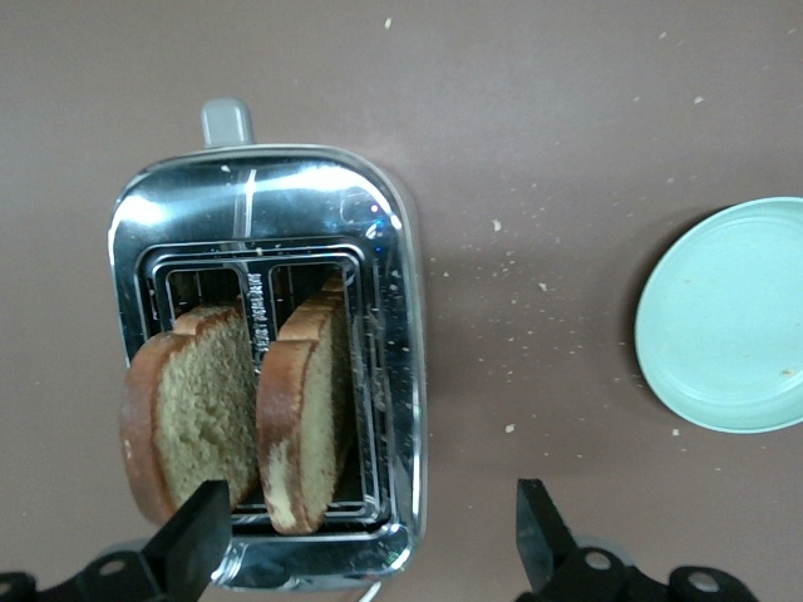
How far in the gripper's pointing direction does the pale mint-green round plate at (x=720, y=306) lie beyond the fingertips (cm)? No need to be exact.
approximately 25 cm

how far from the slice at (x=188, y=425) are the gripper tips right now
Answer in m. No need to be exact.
approximately 0.11 m

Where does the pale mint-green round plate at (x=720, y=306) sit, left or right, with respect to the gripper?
right

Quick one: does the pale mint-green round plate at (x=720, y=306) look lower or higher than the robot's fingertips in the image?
higher

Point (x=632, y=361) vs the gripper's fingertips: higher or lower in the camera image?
higher

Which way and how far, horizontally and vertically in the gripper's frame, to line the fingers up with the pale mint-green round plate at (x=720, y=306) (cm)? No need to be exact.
right: 28 cm / up: 4 cm

